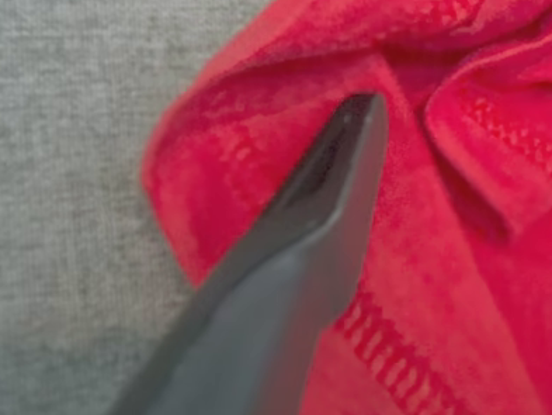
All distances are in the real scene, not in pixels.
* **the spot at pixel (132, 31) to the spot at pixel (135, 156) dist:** 2cm
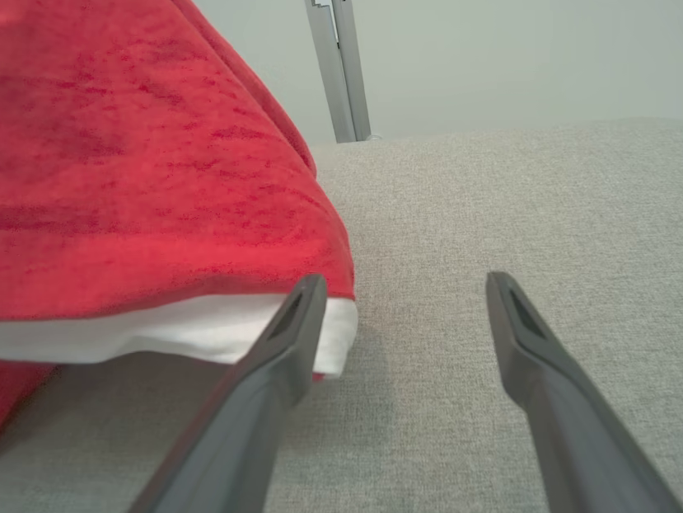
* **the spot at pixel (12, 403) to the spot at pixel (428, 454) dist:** 20cm
